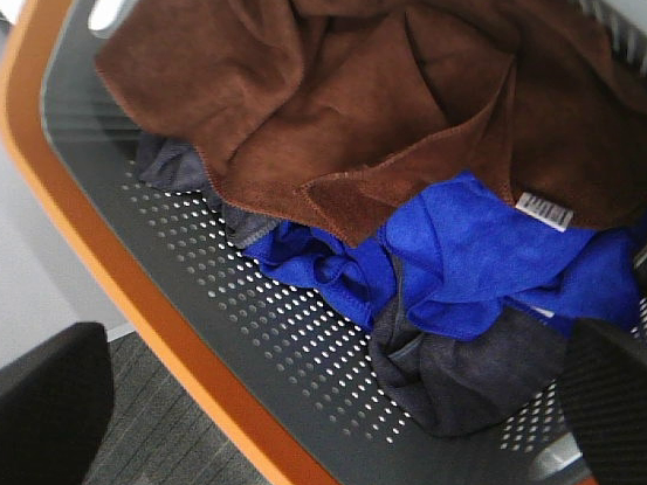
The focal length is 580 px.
> For point (x=563, y=457) and the blue cloth at (x=479, y=247), whose distance to the camera is larger?
A. the blue cloth at (x=479, y=247)
B. point (x=563, y=457)
A. the blue cloth at (x=479, y=247)
> Quick one: depth of point (x=128, y=421)?
A. 1.671m
B. 0.384m
C. 0.801m
A. 1.671m
> Find the depth of point (x=384, y=456).
A. 0.343m
B. 0.203m
C. 0.579m
A. 0.343m
> Estimate how far from the lens point (x=434, y=428) is.
A. 0.175m
B. 0.370m
C. 0.083m
B. 0.370m
> what depth is point (x=447, y=210) at
A. 0.629m
B. 0.353m
C. 0.111m
D. 0.198m
B. 0.353m
> depth of point (x=514, y=395)
A. 0.355m
B. 0.611m
A. 0.355m
> Find the depth of point (x=254, y=367).
A. 1.011m
B. 0.197m
C. 0.340m
D. 0.586m
C. 0.340m
